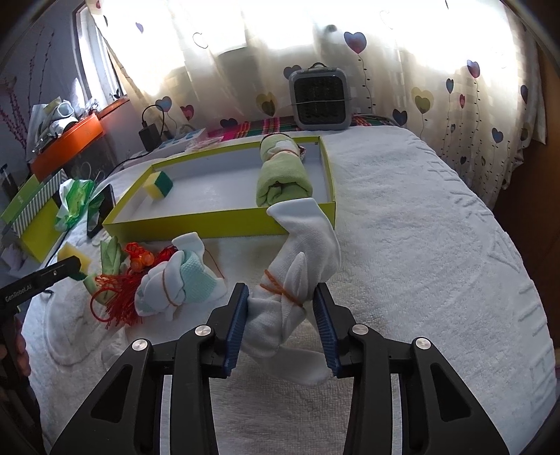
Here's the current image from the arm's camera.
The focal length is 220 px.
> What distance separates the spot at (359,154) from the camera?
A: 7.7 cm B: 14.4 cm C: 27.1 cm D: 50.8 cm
C
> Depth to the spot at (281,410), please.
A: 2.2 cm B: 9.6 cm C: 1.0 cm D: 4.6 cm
B
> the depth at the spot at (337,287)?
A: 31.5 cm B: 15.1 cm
B
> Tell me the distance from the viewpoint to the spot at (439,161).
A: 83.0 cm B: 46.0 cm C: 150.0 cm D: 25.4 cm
D
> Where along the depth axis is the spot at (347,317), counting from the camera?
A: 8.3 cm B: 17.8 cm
A
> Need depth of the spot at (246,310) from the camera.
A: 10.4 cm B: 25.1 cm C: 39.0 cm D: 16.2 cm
A
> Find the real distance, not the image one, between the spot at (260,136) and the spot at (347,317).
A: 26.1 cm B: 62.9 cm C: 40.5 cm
C
